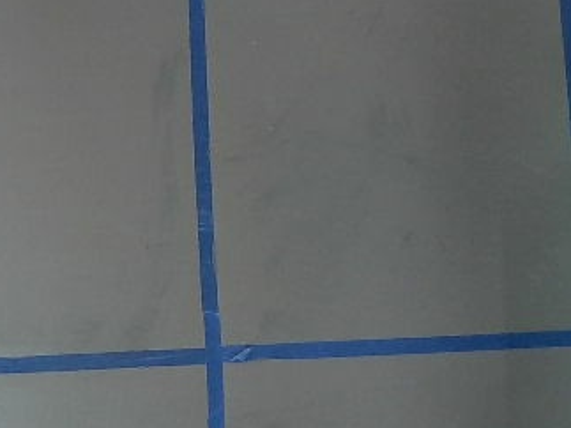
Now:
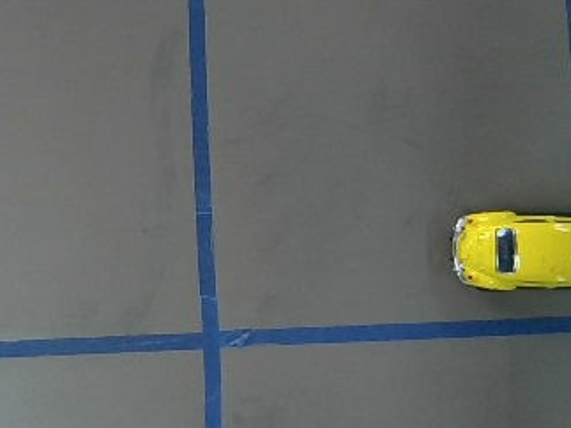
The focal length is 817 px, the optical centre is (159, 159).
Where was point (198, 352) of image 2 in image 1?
[201, 367]
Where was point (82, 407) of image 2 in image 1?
[87, 422]
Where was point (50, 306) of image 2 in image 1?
[55, 322]
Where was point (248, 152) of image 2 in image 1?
[249, 170]
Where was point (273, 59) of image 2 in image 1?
[273, 77]
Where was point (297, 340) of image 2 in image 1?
[299, 355]
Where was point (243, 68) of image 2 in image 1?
[243, 86]
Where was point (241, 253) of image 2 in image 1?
[243, 269]
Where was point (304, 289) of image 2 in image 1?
[306, 304]
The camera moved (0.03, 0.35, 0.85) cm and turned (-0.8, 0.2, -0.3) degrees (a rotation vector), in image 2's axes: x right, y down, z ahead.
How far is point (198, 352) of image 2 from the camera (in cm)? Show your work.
Match in image 1: (201, 367)
Lens distortion: small
Without the rotation = (201, 367) rotated by (0.8, -0.2, 0.3) degrees = (197, 355)
Shift in y = 355 − 352 = 3 px, too small to triangulate
Depth by eye ≈ 49.8 cm
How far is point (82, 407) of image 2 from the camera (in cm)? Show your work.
Match in image 1: (87, 422)
Lens distortion: small
Without the rotation = (87, 422) rotated by (0.8, -0.2, 0.3) degrees = (83, 409)
Shift in y = 409 − 407 = 2 px, too small to triangulate
Depth by eye ≈ 49.4 cm
